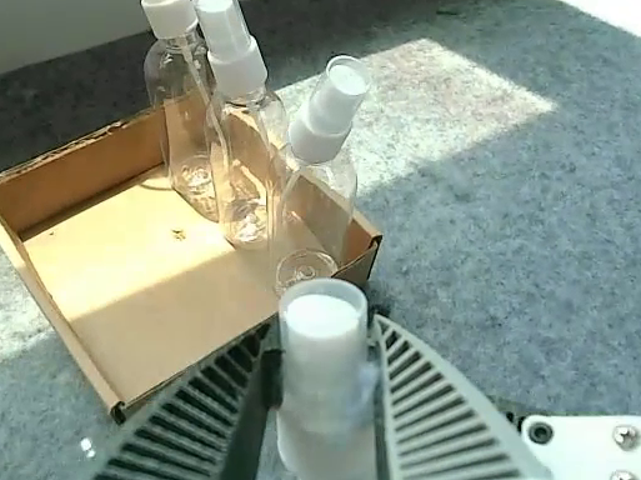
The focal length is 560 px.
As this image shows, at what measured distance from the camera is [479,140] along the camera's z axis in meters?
0.397

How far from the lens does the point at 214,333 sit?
293 mm

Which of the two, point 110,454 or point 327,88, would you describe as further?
point 327,88

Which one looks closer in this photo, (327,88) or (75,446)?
(327,88)

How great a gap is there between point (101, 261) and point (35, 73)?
7.30 inches

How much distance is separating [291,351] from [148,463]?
0.136 ft

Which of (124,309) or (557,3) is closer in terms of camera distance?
(124,309)

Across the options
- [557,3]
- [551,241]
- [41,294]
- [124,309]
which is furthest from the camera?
[557,3]

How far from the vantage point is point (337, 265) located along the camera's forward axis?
0.303 metres

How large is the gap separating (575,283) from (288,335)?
256mm

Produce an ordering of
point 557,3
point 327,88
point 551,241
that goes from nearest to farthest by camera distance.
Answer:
point 327,88 < point 551,241 < point 557,3

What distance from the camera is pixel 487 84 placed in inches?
17.19

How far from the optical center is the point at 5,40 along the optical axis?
1.297 feet

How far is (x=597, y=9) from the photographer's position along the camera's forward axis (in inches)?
20.16

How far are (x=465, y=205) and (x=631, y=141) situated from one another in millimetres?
143

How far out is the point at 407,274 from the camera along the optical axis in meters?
0.324

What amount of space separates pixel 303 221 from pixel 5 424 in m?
0.168

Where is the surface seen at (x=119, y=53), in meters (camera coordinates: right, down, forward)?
(-0.154, -0.143, 0.432)

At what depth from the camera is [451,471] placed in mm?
85

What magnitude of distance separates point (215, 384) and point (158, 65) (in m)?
0.222

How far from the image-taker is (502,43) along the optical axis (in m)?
0.471

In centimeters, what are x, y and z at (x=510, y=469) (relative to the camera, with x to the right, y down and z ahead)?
(2.8, 3.4, 8.4)

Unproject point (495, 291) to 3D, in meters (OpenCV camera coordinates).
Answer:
(0.099, 0.029, 0.321)
